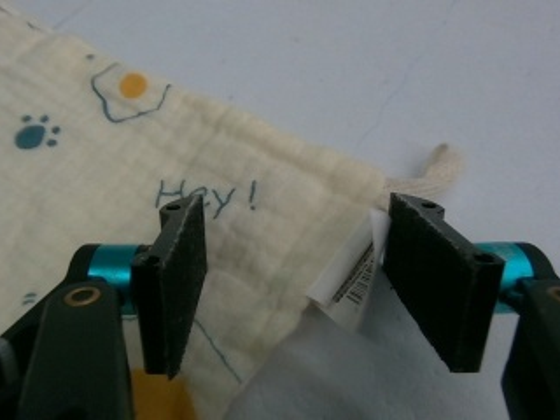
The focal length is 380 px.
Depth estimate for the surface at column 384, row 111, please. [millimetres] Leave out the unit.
133
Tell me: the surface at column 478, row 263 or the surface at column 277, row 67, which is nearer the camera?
surface at column 478, row 263
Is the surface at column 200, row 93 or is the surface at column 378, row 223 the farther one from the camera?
surface at column 200, row 93
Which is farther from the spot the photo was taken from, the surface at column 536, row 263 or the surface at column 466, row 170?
surface at column 466, row 170
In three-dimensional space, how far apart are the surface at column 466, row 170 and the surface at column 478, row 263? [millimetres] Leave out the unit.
66
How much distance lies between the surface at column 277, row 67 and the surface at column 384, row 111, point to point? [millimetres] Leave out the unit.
43
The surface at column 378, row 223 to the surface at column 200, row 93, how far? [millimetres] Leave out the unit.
83
